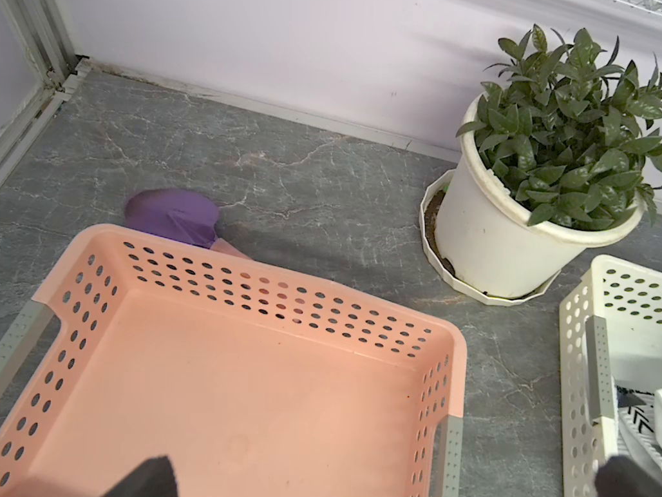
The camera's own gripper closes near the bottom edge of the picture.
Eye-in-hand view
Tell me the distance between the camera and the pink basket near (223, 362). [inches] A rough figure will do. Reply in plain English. The pink basket sits 14 inches from the camera.
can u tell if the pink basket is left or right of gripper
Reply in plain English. The side of the gripper that the pink basket is on is the left.
